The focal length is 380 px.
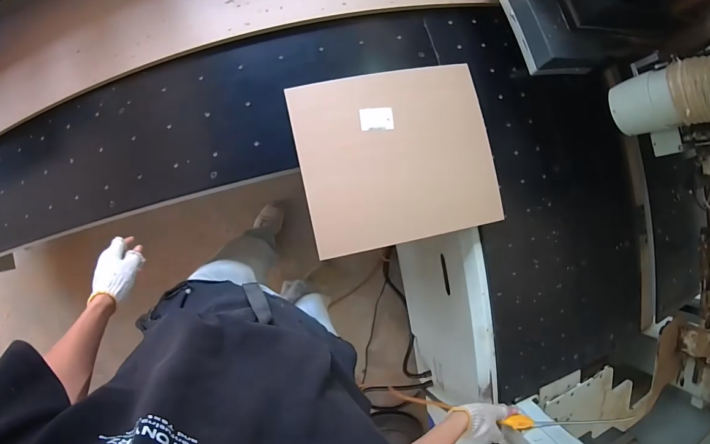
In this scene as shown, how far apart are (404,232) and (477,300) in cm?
22.7

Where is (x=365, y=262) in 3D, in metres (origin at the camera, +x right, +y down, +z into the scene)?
(0.044, 0.164, 1.542)

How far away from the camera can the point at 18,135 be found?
58.6 cm

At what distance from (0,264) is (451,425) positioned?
1.751 m

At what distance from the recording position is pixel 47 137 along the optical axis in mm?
602

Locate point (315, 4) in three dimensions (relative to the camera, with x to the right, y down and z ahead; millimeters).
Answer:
(-67, -431, 655)

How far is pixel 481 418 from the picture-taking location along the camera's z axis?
24.86 inches

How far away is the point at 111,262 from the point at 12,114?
48.4 cm

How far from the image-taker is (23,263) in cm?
124.5

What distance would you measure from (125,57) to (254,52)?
275 mm

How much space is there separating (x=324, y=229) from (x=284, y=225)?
807mm

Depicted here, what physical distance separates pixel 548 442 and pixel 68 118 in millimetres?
1175

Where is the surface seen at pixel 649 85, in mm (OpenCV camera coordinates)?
(507, -231, 463)

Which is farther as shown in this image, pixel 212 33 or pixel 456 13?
pixel 456 13

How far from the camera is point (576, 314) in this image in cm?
75.4

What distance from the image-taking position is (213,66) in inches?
25.63

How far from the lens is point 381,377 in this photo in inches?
58.96

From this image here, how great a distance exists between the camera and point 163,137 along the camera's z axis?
25.35 inches

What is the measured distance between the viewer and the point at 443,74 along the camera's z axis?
26.90 inches
